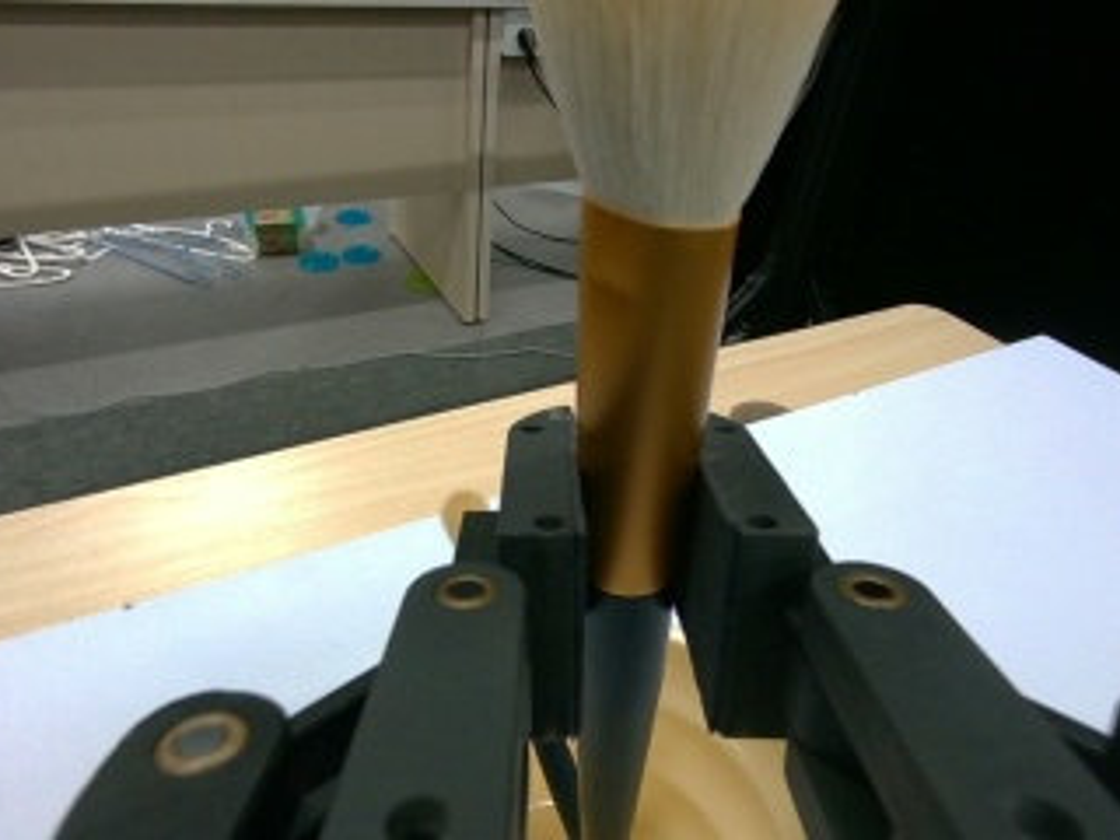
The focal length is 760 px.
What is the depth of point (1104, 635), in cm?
32.6
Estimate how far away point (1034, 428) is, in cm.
45.1
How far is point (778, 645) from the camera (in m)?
0.081
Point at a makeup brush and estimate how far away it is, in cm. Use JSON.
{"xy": [677, 75], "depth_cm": 6.5}
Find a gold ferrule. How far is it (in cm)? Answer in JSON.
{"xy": [656, 271], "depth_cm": 7.7}
